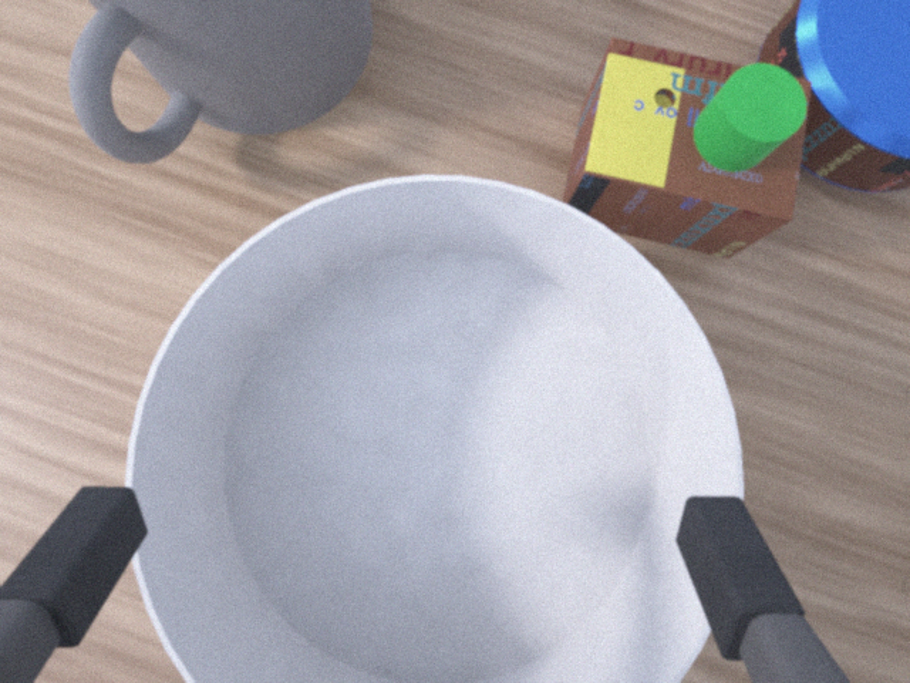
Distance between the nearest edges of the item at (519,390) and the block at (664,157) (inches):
0.9
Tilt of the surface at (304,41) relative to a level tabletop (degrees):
89
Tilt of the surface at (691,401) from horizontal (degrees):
90
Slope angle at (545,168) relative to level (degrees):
0
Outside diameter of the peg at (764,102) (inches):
0.9
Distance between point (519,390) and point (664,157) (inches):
3.4
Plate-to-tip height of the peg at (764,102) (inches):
0.8
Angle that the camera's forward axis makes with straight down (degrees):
9
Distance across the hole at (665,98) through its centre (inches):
0.3
